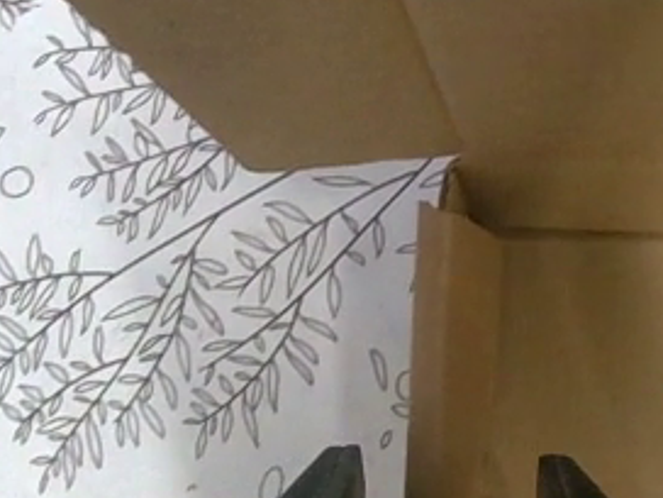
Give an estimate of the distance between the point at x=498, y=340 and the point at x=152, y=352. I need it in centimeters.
6.2 centimeters
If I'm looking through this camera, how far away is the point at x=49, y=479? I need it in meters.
0.193 meters
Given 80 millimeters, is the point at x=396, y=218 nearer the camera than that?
No
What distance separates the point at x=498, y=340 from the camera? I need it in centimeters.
16.9 centimeters
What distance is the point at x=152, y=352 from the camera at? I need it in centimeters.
19.0 centimeters
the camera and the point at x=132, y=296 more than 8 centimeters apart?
Yes
